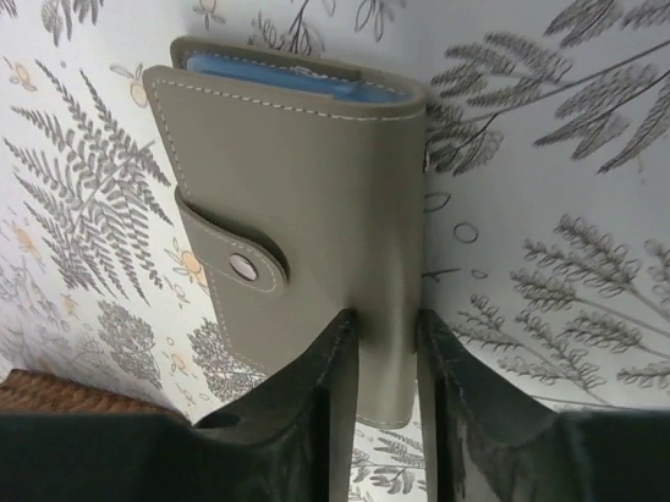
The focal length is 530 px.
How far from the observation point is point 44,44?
201 millimetres

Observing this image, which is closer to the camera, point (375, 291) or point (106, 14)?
point (375, 291)

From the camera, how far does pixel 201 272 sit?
0.215m

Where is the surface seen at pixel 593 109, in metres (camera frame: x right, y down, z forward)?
(0.049, -0.027, 0.095)

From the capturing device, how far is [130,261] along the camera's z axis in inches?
9.82

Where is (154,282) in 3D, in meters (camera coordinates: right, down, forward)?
(-0.079, 0.014, 0.244)

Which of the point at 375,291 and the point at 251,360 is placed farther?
the point at 251,360

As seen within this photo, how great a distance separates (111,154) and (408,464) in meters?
0.163

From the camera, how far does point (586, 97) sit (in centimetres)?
9.5

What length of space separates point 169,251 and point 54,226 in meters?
0.095

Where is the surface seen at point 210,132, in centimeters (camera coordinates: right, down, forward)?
(-3.2, -3.1, 14.2)

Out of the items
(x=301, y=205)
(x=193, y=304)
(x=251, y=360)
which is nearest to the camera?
(x=301, y=205)

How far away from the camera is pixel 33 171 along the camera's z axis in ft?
0.862

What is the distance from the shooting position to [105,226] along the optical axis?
0.246 m

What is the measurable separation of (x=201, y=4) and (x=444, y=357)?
0.111 metres

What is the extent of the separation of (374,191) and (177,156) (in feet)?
0.213

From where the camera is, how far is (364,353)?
0.153m

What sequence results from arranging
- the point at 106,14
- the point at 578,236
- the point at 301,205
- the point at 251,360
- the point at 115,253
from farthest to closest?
1. the point at 115,253
2. the point at 251,360
3. the point at 106,14
4. the point at 301,205
5. the point at 578,236

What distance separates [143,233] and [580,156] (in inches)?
7.08

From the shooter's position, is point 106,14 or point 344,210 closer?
point 344,210

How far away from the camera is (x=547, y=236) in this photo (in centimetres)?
11.4

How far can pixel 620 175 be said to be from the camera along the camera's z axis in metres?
0.098

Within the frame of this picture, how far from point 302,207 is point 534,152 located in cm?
5.8
